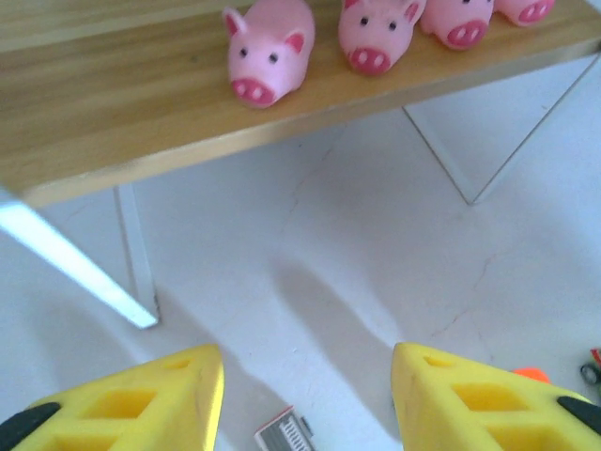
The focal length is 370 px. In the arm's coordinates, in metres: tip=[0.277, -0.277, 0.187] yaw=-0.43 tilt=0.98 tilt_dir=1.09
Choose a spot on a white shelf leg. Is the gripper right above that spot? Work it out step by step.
White shelf leg: pixel (22, 223)
Where the gripper would land: (286, 409)
Gap right in the picture ≈ -0.103 m
Gap up in the picture ≈ 0.052 m
Picture right, in the arm's axes = (cos(yaw), sin(yaw)) = (cos(-0.43), sin(-0.43)) = (0.909, -0.417)
Picture up, in the arm's axes = (-sin(yaw), cos(yaw)) = (0.417, 0.909)
Move = gap right * picture right + gap up * picture up = -0.103 * (0.909, -0.417) + 0.052 * (0.417, 0.909) = (-0.072, 0.090) m
Target = tip + move = (0.277, -0.277) + (-0.072, 0.090) = (0.205, -0.187) m
Length of the move = sqrt((-0.072)^2 + 0.090^2) = 0.115 m
Lined up (within 0.02 m)? 0.115 >= 0.02, so no
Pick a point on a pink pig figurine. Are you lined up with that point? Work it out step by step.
Pink pig figurine: pixel (272, 39)
Where the gripper would land: (286, 409)
Gap right in the picture ≈ -0.012 m
Gap up in the picture ≈ 0.108 m
Picture right, in the arm's axes = (cos(yaw), sin(yaw)) = (cos(-0.43), sin(-0.43)) = (0.909, -0.417)
Picture up, in the arm's axes = (-sin(yaw), cos(yaw)) = (0.417, 0.909)
Move = gap right * picture right + gap up * picture up = -0.012 * (0.909, -0.417) + 0.108 * (0.417, 0.909) = (0.034, 0.103) m
Target = tip + move = (0.277, -0.277) + (0.034, 0.103) = (0.311, -0.174) m
Length of the move = sqrt(0.034^2 + 0.103^2) = 0.108 m
Lined up (within 0.02 m)? 0.108 >= 0.02, so no
